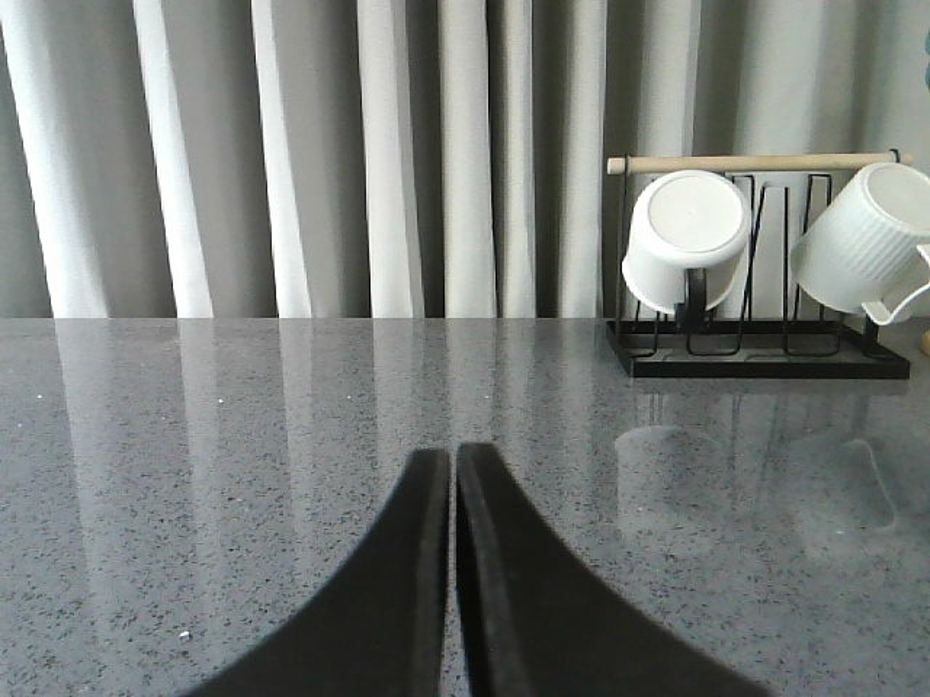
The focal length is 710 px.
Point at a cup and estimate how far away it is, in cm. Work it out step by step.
Position in the image: (689, 224)
Opposite edges: (660, 311), (708, 172)
Apparent span = √((708 - 660)² + (311 - 172)²) = 147 px
True span ≈ 11.6 cm
Depth = focal length × true span / apparent span = 710 × 11.6 / 147 = 56.0 cm
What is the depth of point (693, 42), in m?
0.691
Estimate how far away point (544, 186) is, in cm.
77.0
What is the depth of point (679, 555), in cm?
35.4
